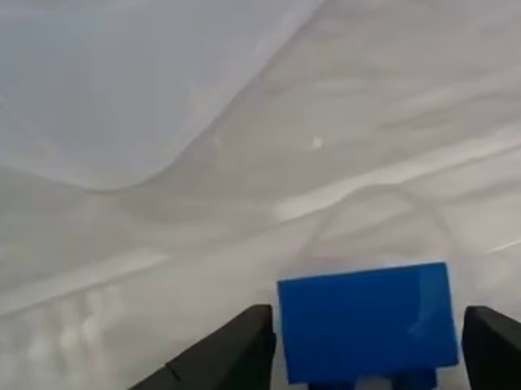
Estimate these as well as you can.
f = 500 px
Quick question, how long is the blue block located at [367, 333]?
[A] 69 mm
[B] 49 mm
[C] 35 mm
=> C
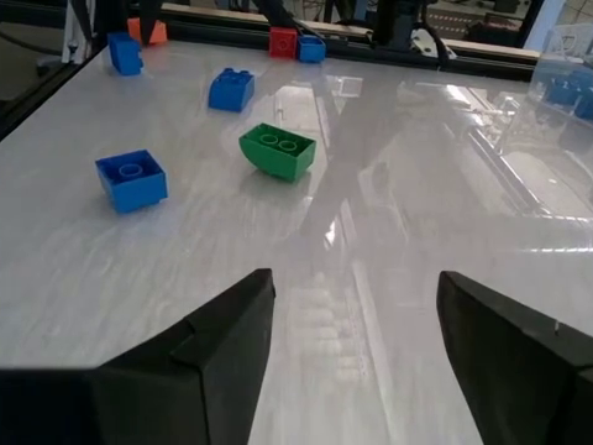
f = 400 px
Quick question, how long is the green block located at [278, 150]?
[A] 53 mm
[B] 81 mm
=> A
